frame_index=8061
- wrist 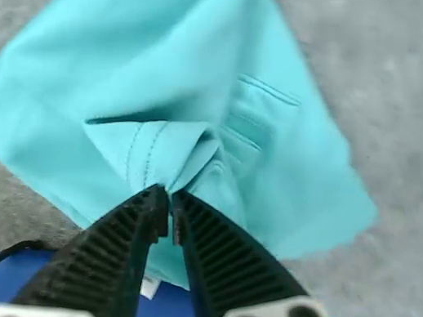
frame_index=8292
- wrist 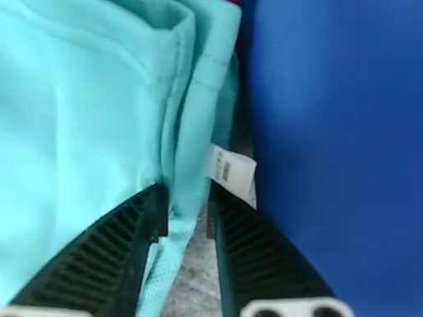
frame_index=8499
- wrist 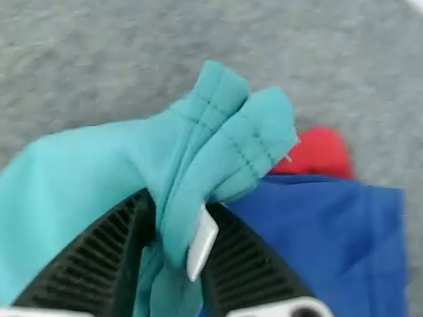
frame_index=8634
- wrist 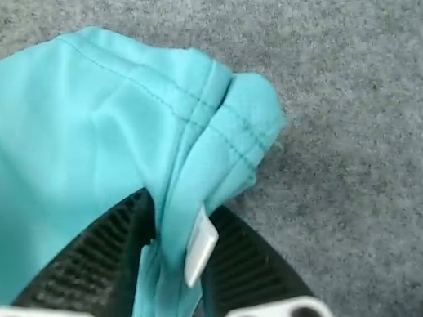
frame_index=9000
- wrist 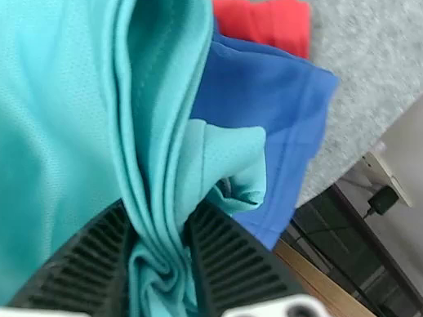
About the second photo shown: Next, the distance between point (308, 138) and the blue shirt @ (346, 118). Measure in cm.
About 1.1 cm, straight-line.
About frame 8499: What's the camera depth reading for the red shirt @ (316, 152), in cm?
Depth: 24.4 cm.
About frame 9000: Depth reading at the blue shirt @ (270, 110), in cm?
The camera is 24.0 cm from the blue shirt @ (270, 110).
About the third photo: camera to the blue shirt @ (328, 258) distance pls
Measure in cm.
It's 20.6 cm away.
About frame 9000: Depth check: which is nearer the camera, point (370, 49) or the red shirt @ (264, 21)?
The red shirt @ (264, 21) is nearer the lens.
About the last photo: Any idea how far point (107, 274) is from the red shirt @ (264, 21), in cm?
Roughly 19.8 cm.
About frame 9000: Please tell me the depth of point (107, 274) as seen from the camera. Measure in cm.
I'd say 8.9 cm.
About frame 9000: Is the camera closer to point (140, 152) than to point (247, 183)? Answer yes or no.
Yes
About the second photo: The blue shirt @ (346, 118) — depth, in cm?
About 10.2 cm.
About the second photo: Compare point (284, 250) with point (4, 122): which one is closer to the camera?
Point (284, 250) is nearer the lens.
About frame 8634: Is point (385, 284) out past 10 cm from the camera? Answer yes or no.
Yes
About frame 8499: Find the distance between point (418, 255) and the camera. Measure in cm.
Approximately 26.0 cm.
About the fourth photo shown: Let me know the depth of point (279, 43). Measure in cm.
Estimated at 19.3 cm.
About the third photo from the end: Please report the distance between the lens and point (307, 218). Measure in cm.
About 20.8 cm from the camera.
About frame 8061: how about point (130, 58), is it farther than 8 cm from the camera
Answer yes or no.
Yes
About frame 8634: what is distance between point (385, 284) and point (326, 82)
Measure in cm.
About 10.3 cm apart.
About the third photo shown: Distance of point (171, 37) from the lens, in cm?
About 26.9 cm from the camera.
